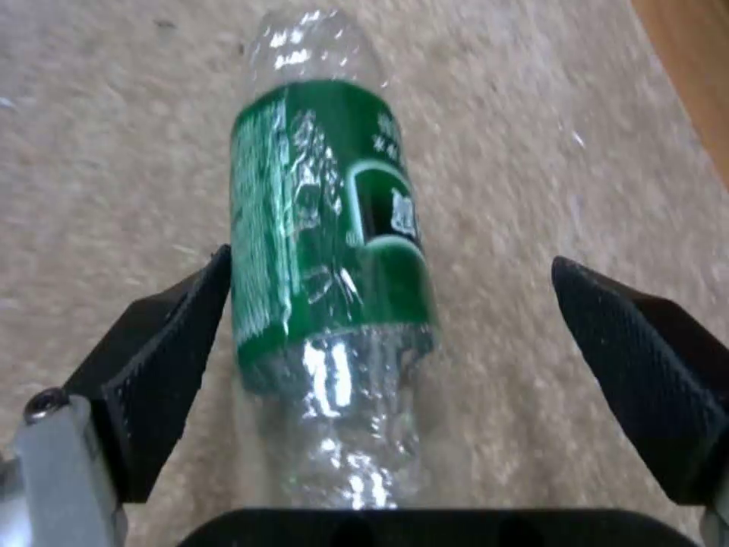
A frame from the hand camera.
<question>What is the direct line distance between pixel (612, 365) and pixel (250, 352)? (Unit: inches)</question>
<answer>4</answer>
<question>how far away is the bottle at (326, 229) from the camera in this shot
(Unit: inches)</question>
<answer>4</answer>
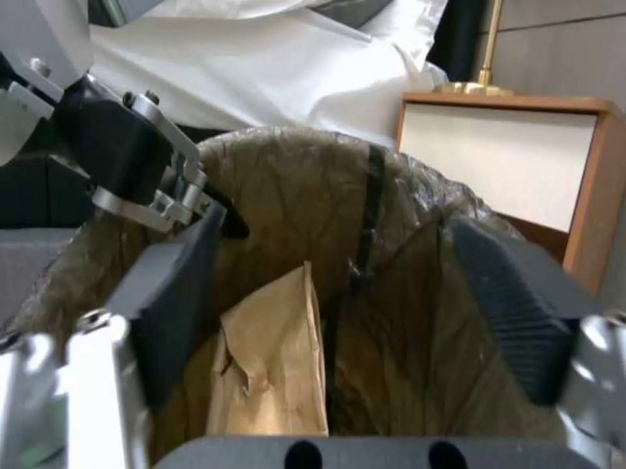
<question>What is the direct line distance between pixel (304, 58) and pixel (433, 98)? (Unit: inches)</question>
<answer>11</answer>
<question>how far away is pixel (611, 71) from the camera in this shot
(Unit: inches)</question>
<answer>27</answer>
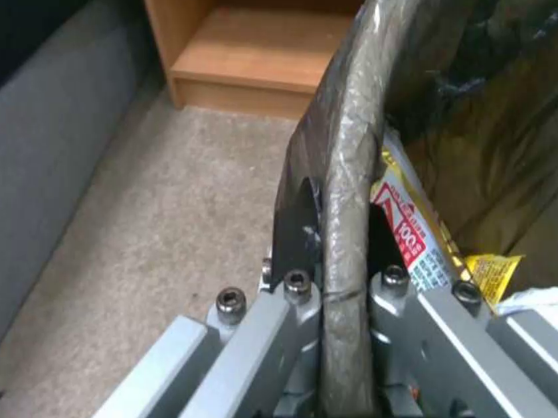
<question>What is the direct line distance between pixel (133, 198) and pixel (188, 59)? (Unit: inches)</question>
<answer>8</answer>
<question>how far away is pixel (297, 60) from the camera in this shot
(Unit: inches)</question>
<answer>22</answer>
